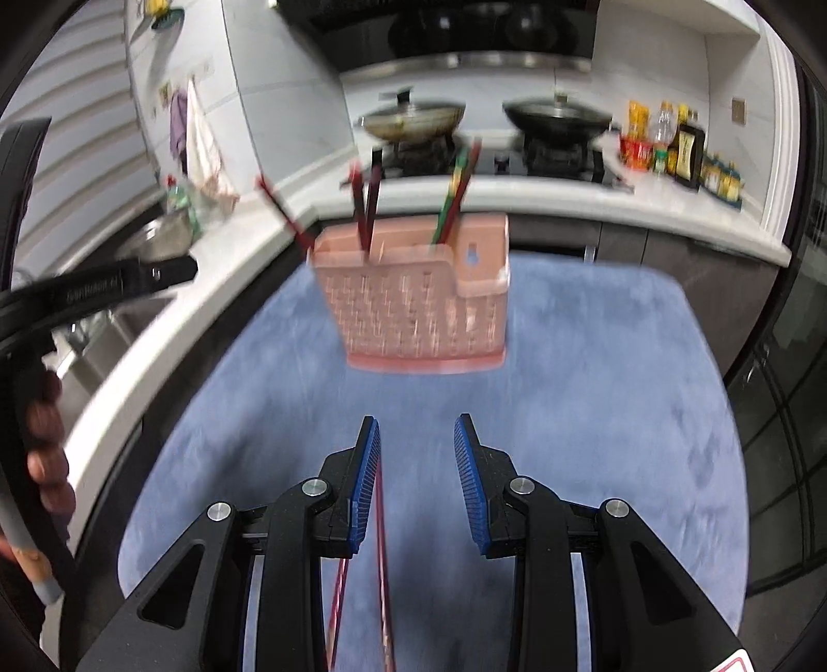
the pink perforated utensil holder width (real): 17.3 cm
distance the pink perforated utensil holder at 423,306 to the dark red chopstick at 305,239: 12.5 cm
